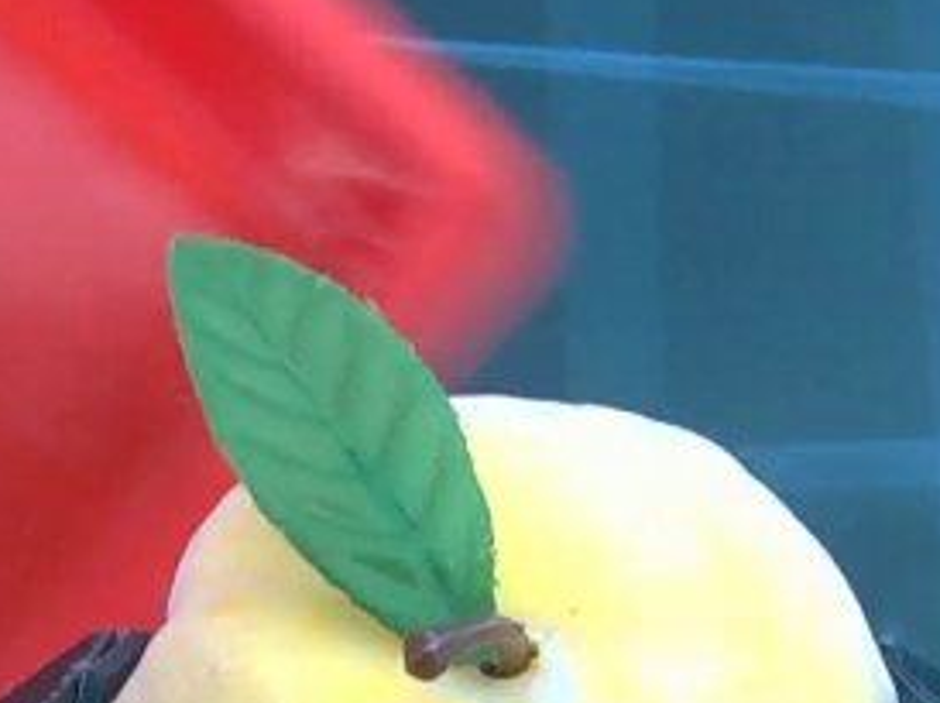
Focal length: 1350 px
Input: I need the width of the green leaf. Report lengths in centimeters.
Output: 1.6
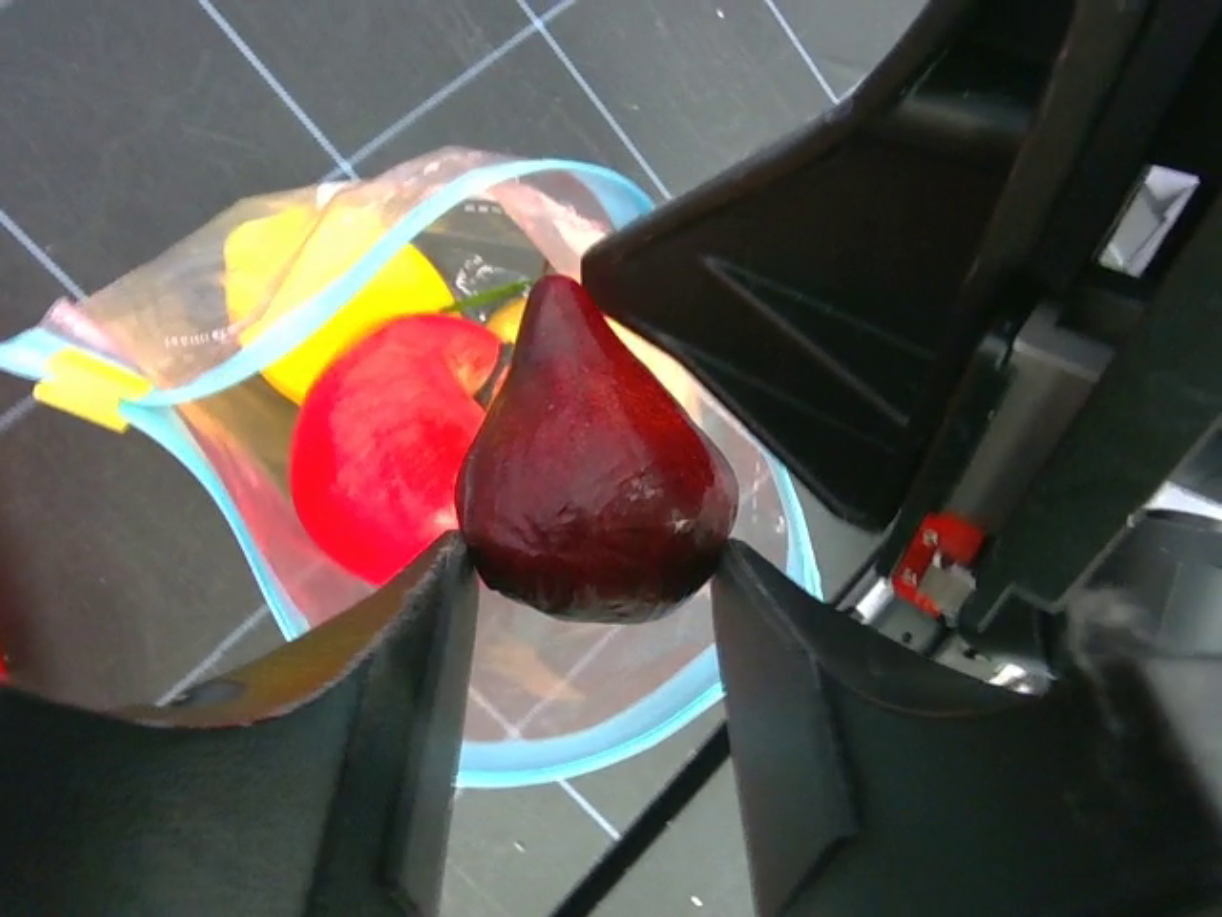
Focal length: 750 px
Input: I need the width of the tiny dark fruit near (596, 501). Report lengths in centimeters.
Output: 4.8
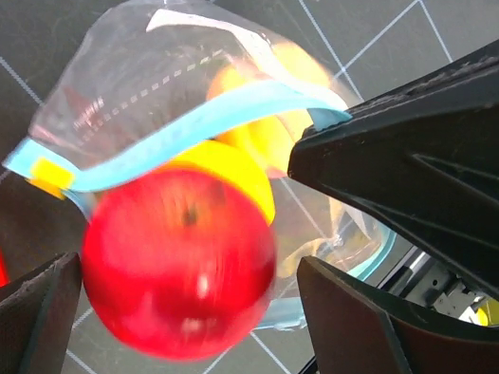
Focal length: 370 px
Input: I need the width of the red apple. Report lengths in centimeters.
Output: 7.0
